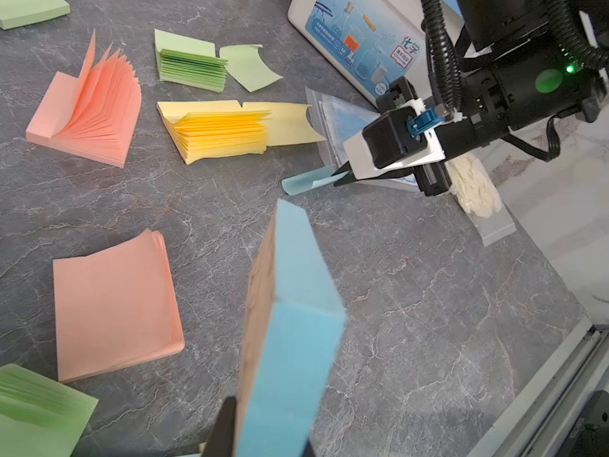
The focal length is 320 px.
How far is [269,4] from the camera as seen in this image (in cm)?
57.9

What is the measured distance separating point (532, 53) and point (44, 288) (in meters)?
0.387

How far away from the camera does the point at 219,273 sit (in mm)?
272

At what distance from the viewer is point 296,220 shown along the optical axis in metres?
0.104

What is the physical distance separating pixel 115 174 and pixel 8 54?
0.496 feet

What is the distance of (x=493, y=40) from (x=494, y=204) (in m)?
0.367

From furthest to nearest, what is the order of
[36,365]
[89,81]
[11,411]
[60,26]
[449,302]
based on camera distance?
[449,302] > [60,26] > [89,81] > [36,365] > [11,411]

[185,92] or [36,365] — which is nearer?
[36,365]

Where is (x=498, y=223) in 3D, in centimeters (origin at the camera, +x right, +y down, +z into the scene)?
(30.6, -0.7, 57.9)

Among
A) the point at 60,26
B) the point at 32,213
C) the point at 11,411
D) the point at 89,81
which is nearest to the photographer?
the point at 11,411

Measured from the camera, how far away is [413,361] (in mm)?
341

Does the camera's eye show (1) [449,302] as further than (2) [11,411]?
Yes

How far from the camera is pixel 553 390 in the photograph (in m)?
0.439

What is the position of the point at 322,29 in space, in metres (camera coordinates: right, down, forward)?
(0.026, -0.309, 0.552)

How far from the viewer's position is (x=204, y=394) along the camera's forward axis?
220 mm

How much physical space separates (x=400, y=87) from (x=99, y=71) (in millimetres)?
240

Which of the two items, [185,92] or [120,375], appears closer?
[120,375]

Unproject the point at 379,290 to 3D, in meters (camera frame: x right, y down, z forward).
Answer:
(0.077, 0.063, 0.364)

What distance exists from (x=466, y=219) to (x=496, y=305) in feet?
0.429

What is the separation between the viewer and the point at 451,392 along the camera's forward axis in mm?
347

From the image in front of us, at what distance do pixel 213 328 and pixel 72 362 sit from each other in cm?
9.8

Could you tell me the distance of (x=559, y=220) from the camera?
0.667 metres

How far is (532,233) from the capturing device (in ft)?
2.283
